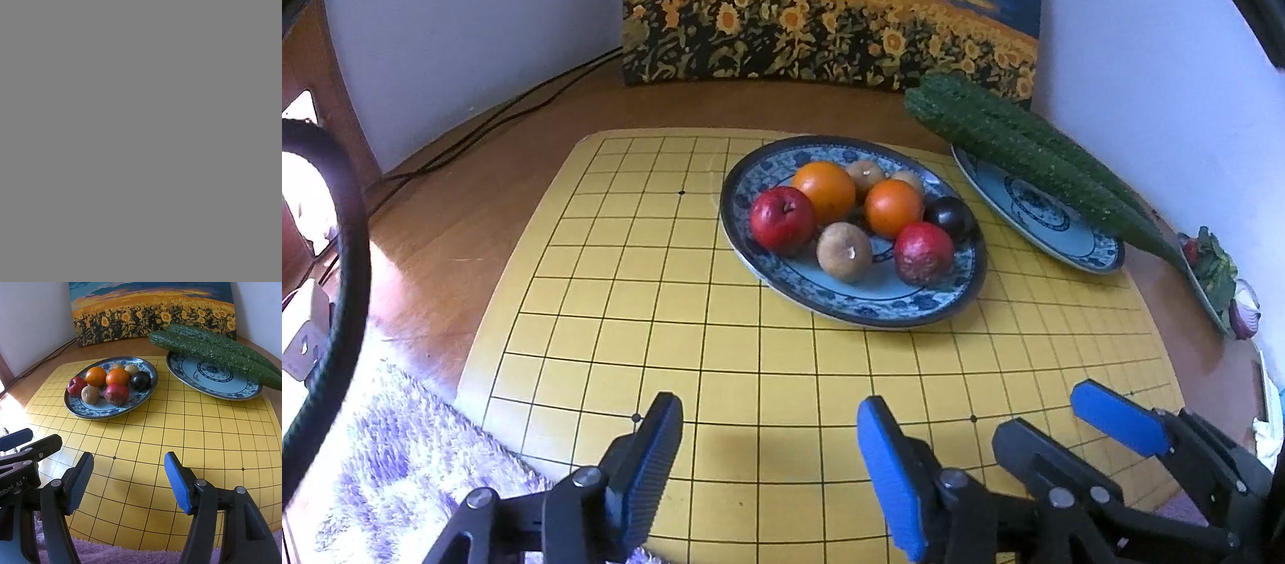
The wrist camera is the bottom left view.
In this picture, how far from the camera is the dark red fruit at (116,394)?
about 6.7 in
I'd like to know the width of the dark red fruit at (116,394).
about 1.2 in
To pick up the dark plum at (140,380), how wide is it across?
about 1.1 in
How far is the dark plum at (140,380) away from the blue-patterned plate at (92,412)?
about 3.1 in
